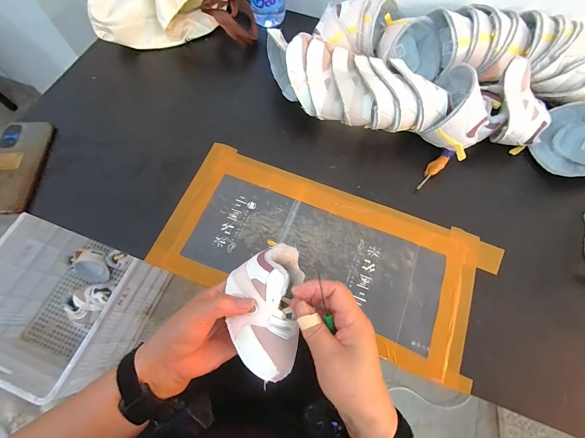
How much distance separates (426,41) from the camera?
52.2cm

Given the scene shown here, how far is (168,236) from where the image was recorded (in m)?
0.409

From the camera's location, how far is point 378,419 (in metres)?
0.240

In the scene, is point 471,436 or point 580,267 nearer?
point 580,267

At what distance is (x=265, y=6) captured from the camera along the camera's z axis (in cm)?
55.2

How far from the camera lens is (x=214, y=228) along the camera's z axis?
41.0 cm

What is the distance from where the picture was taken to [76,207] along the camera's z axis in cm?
43.8

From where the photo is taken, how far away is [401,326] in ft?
1.189

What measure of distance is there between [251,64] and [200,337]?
1.738ft

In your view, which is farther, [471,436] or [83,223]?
[471,436]

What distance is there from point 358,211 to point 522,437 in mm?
1105

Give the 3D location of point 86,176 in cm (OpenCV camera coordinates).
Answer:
(-34.0, -7.0, 46.0)

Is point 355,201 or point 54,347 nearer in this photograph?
point 355,201

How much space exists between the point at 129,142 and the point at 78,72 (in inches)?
7.35

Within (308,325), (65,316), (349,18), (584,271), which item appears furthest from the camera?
(65,316)

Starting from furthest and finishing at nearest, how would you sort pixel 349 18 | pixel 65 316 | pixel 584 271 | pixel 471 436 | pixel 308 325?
1. pixel 65 316
2. pixel 471 436
3. pixel 349 18
4. pixel 584 271
5. pixel 308 325

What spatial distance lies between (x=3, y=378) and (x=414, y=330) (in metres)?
1.082

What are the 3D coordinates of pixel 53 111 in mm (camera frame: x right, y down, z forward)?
(-441, -199, 512)

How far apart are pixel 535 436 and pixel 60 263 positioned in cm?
175.3

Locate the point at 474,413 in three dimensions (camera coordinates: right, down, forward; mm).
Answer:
(633, 678, 967)

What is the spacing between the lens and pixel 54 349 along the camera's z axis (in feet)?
3.402

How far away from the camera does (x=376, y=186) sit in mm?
457

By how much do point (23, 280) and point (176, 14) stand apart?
1009mm
